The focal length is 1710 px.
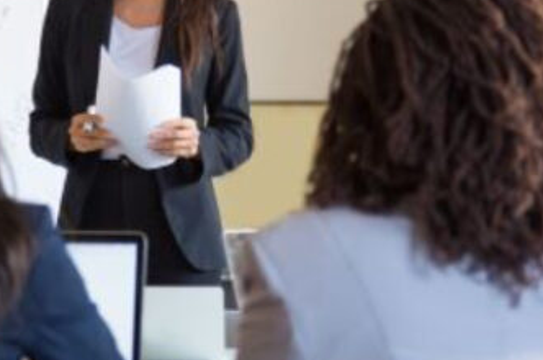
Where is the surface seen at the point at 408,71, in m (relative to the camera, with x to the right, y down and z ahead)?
(0.13, -0.11, 1.69)

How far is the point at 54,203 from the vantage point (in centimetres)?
430

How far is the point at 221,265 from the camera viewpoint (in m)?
3.15

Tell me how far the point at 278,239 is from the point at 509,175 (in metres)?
0.24

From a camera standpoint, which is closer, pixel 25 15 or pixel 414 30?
pixel 414 30

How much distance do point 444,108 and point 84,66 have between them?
1.65 metres

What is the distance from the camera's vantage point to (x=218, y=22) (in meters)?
3.23

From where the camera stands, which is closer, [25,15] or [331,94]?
[331,94]

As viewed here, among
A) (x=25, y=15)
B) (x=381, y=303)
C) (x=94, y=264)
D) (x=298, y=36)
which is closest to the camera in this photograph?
(x=381, y=303)

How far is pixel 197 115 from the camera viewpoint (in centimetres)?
324

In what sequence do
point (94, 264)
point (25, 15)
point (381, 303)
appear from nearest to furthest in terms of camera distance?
point (381, 303), point (94, 264), point (25, 15)

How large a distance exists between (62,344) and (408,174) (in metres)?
0.40

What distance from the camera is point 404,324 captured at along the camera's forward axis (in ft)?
5.37

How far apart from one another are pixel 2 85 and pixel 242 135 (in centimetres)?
119

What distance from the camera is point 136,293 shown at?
7.30ft

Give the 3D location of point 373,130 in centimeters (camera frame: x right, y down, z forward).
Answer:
(10, -5, 172)

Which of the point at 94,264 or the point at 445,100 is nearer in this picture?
the point at 445,100

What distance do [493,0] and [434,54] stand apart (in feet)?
0.29

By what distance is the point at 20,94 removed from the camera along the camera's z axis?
4282 mm

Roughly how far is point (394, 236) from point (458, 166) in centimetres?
9

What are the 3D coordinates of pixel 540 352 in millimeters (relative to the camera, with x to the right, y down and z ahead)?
(260, 167, 1689)

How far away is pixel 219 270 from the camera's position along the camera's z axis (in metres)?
3.14

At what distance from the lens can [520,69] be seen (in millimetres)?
1708
